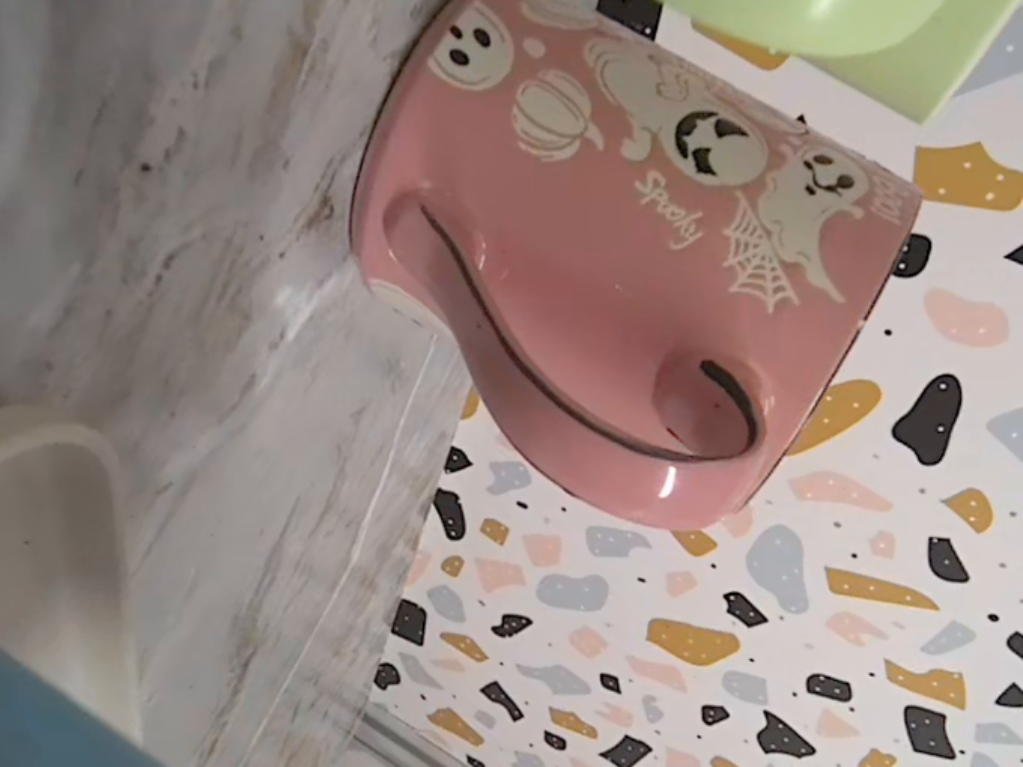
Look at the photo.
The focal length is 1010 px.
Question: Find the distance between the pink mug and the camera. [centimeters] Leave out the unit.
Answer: 22.4

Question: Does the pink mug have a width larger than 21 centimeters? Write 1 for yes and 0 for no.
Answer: 0

